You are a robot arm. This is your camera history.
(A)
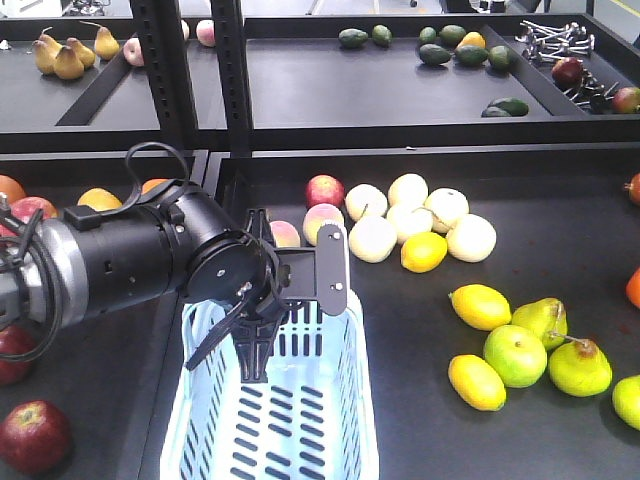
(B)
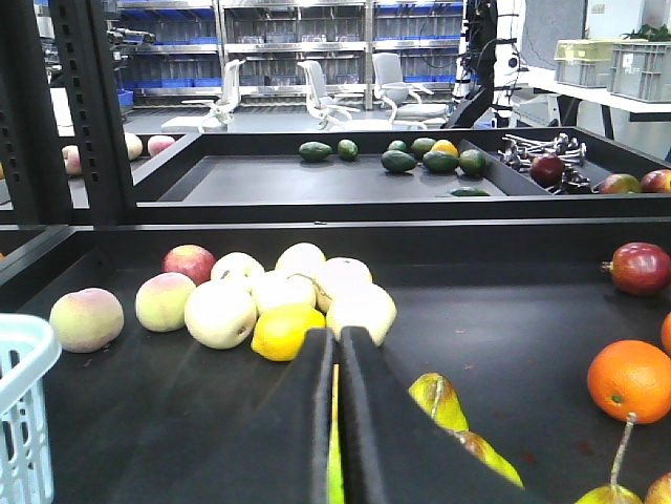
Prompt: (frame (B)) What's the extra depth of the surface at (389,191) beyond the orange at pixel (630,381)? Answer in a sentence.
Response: The depth offset of the surface at (389,191) relative to the orange at pixel (630,381) is 29.6 in.

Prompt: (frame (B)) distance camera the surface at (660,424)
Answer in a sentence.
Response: The camera is separated from the surface at (660,424) by 20.0 in.

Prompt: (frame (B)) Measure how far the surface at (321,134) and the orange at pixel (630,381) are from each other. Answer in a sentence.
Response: Going straight from the surface at (321,134) to the orange at pixel (630,381) covers 48.9 in.

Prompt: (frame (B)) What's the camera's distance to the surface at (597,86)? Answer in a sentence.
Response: Along the camera's viewing axis, the surface at (597,86) is 101.6 in out.

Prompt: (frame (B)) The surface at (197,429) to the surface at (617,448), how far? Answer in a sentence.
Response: The distance separating the surface at (197,429) and the surface at (617,448) is roughly 15.6 in.

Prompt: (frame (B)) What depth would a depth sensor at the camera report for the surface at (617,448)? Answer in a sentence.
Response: The surface at (617,448) sits 18.9 in from the camera.

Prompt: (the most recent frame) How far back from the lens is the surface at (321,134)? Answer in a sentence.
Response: The surface at (321,134) appears at a camera distance of 63.0 in.

